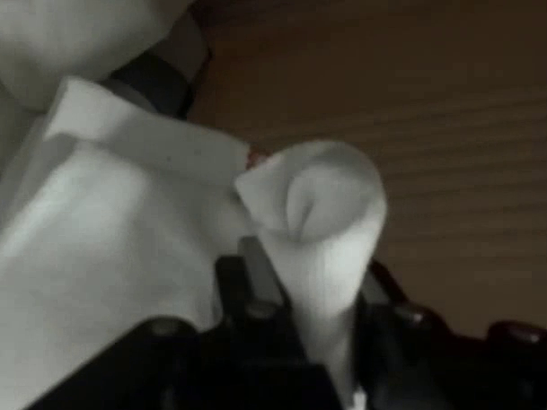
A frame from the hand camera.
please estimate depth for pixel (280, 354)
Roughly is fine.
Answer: ~111 mm.
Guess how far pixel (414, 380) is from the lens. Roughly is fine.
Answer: ~119 mm.
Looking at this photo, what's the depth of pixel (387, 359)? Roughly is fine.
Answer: ~135 mm.
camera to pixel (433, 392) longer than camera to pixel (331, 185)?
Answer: No.
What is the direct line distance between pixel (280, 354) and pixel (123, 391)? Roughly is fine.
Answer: ~27 mm.
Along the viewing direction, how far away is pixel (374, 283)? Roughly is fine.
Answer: ~150 mm.
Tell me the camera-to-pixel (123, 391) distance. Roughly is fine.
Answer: ~100 mm.
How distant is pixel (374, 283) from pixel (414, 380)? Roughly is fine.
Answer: ~34 mm.
